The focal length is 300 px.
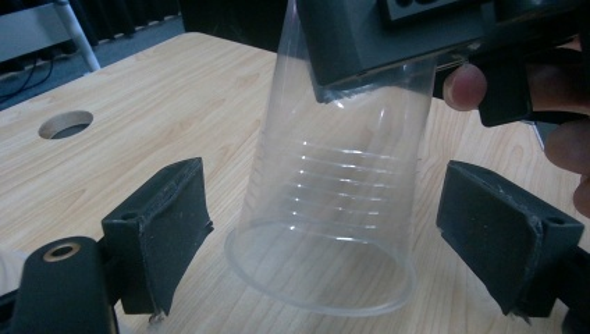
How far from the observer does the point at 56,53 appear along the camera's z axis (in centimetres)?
174.0

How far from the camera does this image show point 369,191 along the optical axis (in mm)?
70

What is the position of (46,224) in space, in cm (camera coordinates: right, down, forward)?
(-18.3, 4.2, 22.0)

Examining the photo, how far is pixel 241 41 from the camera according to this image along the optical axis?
1.405 meters

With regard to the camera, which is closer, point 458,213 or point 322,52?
point 322,52

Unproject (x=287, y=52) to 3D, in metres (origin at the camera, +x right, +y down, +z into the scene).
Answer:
(-0.002, -0.027, 0.071)

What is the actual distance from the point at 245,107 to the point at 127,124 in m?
0.122

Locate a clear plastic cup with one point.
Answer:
(327, 209)

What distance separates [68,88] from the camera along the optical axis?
0.362 m

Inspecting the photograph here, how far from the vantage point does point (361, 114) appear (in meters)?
0.068

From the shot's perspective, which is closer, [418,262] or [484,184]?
[484,184]

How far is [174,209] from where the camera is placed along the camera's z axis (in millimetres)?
92

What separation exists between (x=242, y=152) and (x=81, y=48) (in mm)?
1557

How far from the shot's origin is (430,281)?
18.6cm

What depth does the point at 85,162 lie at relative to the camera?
0.882 ft

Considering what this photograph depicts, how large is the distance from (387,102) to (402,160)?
14 mm

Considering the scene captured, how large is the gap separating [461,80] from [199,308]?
6.88 inches
